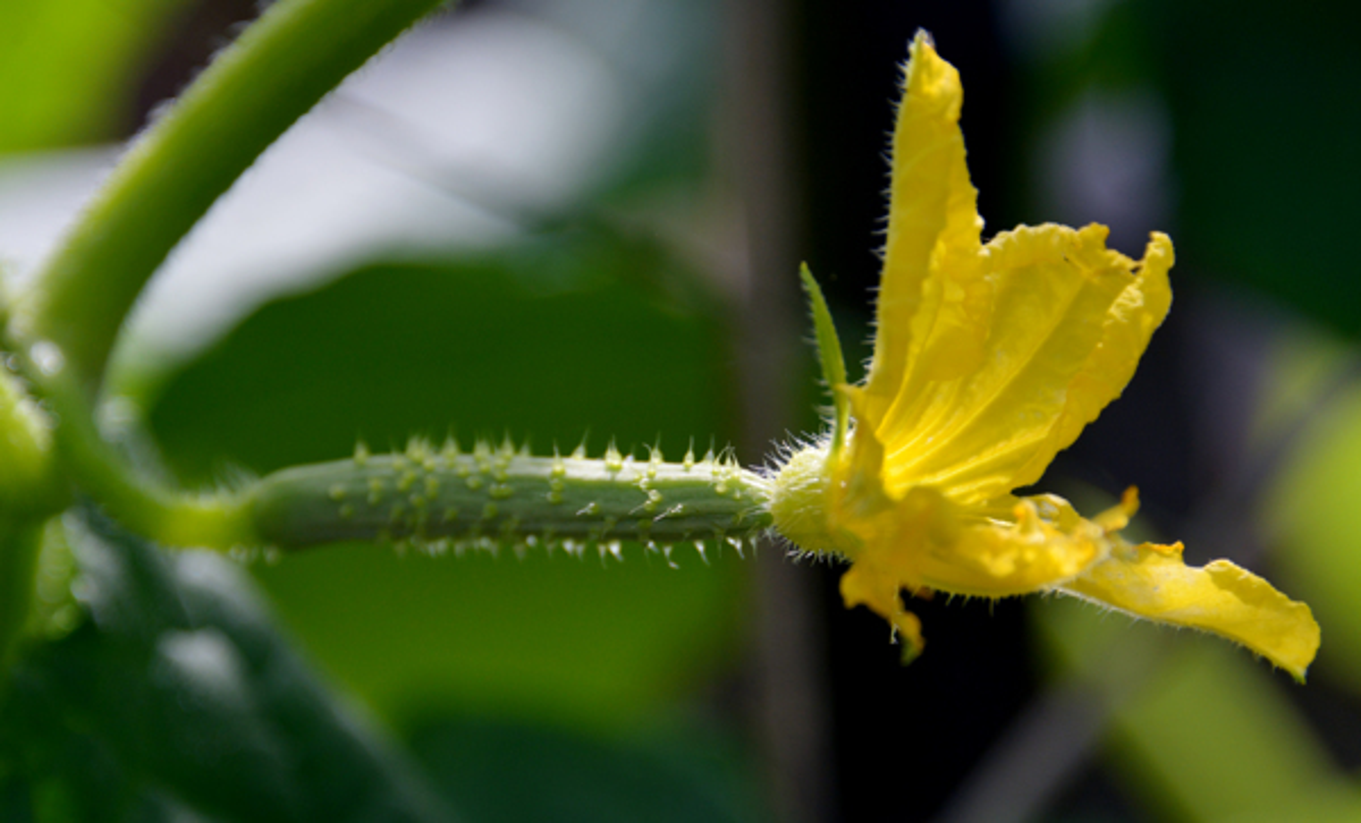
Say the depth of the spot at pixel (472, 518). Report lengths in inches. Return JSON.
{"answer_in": 5.1}
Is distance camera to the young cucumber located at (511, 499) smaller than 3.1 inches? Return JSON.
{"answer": false}
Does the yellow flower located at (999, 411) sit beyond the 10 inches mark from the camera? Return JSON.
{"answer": false}
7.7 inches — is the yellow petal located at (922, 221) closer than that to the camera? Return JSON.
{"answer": true}
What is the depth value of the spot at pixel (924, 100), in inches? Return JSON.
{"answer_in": 4.6}
